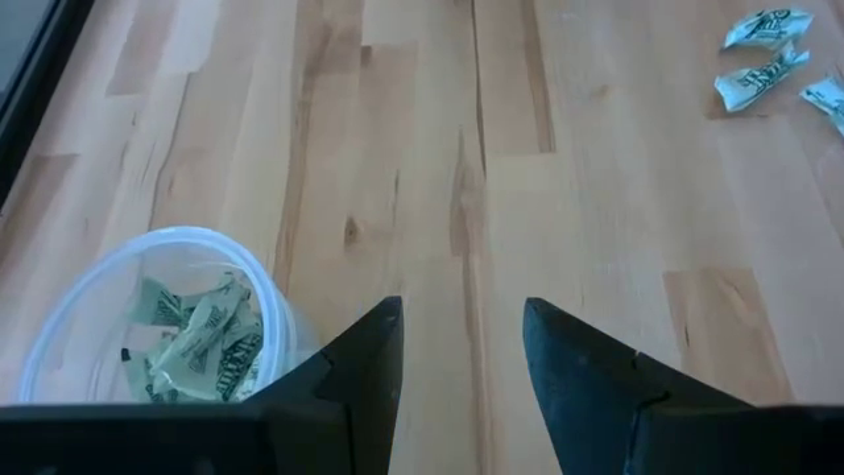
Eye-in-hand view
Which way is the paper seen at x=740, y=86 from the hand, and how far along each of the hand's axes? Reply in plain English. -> Head 6.7 inches to the right, 2.2 inches up and 6.5 inches forward.
